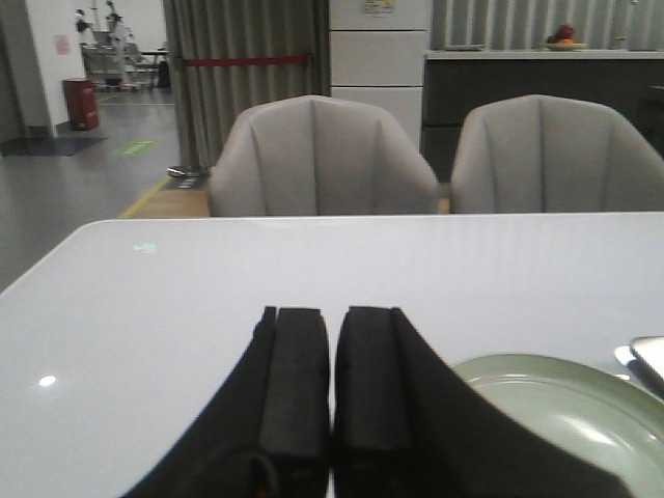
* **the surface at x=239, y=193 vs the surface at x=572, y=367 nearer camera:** The surface at x=572, y=367
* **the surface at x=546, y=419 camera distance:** 41.1 cm
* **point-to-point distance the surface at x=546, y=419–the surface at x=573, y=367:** 5.9 cm
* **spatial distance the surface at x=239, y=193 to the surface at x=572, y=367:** 78.1 cm
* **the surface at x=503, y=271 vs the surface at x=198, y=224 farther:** The surface at x=198, y=224
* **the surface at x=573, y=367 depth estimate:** 44.4 cm
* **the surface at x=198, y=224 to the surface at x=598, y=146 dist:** 90.5 cm
